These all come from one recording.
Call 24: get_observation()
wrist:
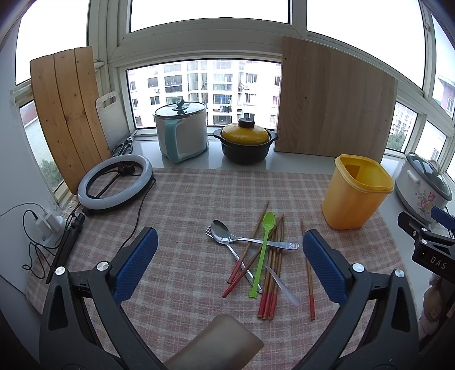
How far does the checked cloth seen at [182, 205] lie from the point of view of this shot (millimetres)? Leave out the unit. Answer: 400
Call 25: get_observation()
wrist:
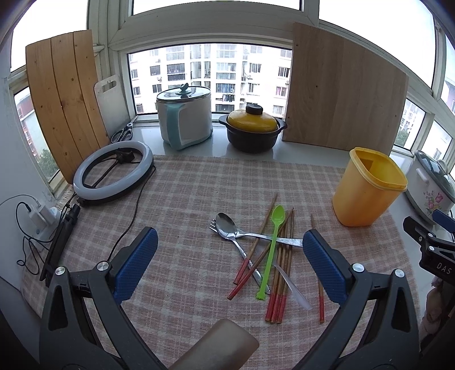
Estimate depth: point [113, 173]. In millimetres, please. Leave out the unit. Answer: 412
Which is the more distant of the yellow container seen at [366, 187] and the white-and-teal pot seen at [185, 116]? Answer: white-and-teal pot
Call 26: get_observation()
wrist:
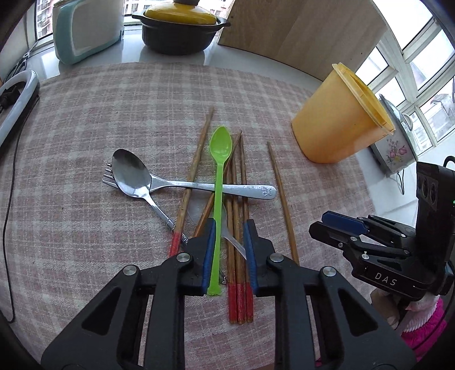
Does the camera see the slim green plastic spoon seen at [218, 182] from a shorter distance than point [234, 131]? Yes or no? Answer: yes
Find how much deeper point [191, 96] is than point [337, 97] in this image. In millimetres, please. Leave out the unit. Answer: 53
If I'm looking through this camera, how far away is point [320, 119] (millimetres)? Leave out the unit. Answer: 217
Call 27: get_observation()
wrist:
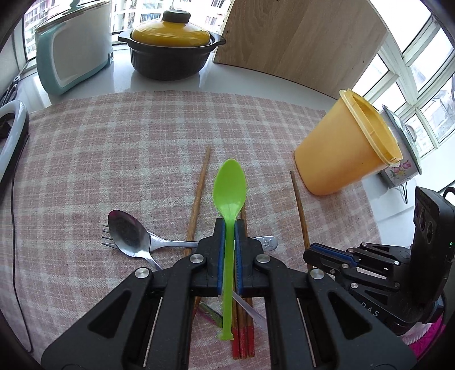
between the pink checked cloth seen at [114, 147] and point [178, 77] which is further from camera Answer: point [178, 77]
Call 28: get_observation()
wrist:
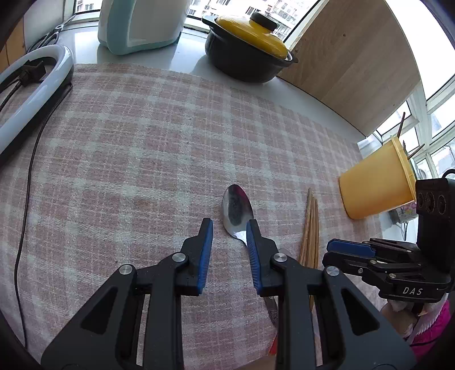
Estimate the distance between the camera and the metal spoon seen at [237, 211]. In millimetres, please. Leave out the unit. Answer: 160
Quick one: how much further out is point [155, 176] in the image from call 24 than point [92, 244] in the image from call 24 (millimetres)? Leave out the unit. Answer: 196
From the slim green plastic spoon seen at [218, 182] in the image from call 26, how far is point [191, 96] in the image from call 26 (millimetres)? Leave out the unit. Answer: 144
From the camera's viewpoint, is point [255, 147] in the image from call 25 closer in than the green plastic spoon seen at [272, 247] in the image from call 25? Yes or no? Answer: no
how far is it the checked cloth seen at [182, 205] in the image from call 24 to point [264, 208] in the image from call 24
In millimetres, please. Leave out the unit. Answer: 191
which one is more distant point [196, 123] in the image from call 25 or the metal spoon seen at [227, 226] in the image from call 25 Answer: point [196, 123] in the image from call 25
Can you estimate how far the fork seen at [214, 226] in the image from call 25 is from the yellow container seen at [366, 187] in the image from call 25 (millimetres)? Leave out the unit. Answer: 290
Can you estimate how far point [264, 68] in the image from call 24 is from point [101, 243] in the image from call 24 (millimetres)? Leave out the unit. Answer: 739
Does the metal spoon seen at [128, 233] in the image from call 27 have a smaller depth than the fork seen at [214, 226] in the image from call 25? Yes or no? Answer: yes
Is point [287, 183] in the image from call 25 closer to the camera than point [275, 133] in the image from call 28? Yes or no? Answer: no
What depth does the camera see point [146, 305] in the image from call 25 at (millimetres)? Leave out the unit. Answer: 196
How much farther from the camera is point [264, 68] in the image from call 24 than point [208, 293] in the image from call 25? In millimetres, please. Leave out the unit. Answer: 328
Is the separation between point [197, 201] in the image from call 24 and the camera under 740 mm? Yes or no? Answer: yes
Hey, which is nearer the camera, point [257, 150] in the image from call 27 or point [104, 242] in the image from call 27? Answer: point [104, 242] in the image from call 27
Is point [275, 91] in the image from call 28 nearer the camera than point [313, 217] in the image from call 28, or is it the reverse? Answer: point [313, 217] in the image from call 28
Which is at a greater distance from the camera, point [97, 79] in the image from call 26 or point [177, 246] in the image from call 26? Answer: point [97, 79] in the image from call 26
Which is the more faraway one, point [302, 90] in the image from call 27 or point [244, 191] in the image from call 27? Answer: point [302, 90] in the image from call 27
